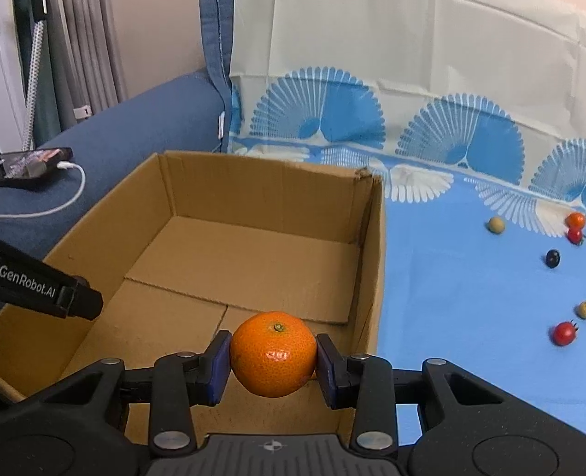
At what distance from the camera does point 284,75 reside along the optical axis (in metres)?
0.636

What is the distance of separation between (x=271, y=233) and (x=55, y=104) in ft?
2.397

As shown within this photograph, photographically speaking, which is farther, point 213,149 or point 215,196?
point 213,149

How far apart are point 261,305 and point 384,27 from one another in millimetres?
552

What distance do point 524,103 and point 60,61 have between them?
3.454 ft

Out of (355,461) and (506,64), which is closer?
(355,461)

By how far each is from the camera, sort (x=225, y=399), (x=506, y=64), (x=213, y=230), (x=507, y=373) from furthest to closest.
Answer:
(x=506, y=64) > (x=213, y=230) > (x=507, y=373) > (x=225, y=399)

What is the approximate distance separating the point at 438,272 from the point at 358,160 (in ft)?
1.016

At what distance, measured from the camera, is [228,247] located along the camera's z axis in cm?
42.7

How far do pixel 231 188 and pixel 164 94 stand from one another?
316 millimetres

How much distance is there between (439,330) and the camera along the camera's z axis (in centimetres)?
36.0

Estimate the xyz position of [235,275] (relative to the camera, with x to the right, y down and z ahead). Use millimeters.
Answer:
(-66, 43, 391)

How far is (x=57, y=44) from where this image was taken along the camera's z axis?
1.960 feet

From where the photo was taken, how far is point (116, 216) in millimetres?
354

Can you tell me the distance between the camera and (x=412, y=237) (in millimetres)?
492

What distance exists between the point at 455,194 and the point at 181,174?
1.523ft

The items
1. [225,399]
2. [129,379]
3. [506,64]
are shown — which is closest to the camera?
[129,379]

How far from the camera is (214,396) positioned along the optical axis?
9.0cm

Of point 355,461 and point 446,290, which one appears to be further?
point 446,290

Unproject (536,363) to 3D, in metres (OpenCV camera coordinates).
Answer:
(0.288, 0.140, 0.309)

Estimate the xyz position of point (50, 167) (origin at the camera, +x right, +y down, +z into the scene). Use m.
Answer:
(-0.272, -0.086, 0.315)

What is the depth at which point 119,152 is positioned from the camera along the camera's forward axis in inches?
16.60

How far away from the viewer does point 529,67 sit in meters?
0.495
